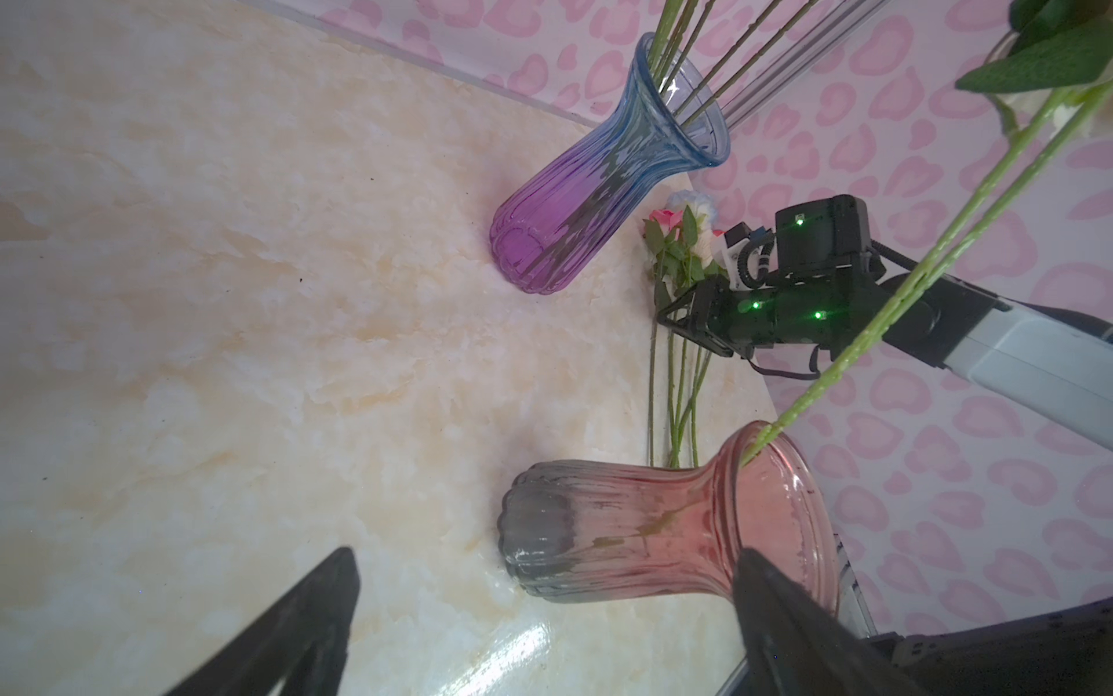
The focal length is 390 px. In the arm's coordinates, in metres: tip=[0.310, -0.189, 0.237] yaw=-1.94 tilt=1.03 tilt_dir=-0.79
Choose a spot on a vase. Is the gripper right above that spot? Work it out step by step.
Vase: pixel (554, 223)
Going straight down, the gripper lands at: (344, 554)
Offset right in the image ≈ 0.112 m
Offset up in the image ≈ 0.256 m
Image right, in the arm's axes = (cos(yaw), sin(yaw)) = (cos(-1.94), sin(-1.94)) = (-0.361, -0.933)
Image up, in the arm's axes = (-sin(yaw), cos(yaw)) = (0.933, -0.361)
Move = offset right × image right + offset up × image up = 0.112 × (-0.361, -0.933) + 0.256 × (0.933, -0.361) = (0.198, -0.197) m
Goal = tip + move = (0.310, -0.189) + (0.198, -0.197) = (0.508, -0.386) m
Distance to move = √(0.198² + (-0.197)²) = 0.279 m
Lined up (within 0.02 m)? 0.279 ≥ 0.02, so no
